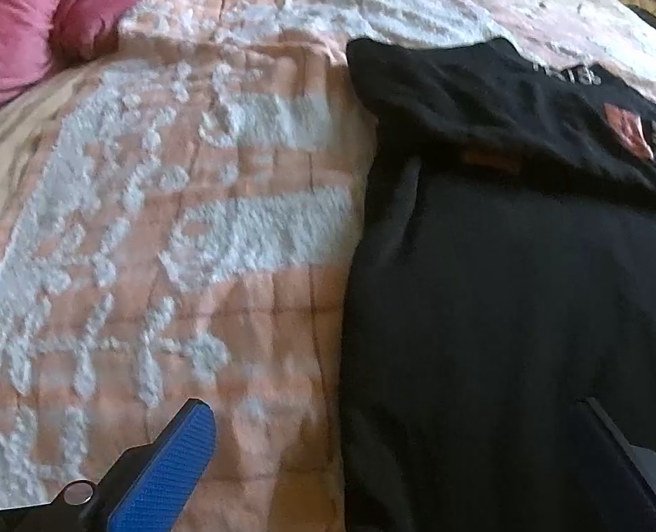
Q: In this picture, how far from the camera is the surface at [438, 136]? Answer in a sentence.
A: The camera depth at the surface at [438, 136] is 238 mm.
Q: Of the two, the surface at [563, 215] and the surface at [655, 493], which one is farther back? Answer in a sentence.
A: Checking the surface at [563, 215] against the surface at [655, 493], the farther from the camera turns out to be the surface at [563, 215].
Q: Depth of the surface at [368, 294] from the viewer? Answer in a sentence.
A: The surface at [368, 294] has a depth from the camera of 180 mm.
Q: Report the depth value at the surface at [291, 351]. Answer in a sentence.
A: In camera coordinates, the surface at [291, 351] has a depth of 177 mm.
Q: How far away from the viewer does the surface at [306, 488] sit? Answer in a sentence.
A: In camera coordinates, the surface at [306, 488] has a depth of 152 mm.
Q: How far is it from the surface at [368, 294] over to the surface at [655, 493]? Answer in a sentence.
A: distance from the surface at [368, 294] to the surface at [655, 493] is roughly 137 mm
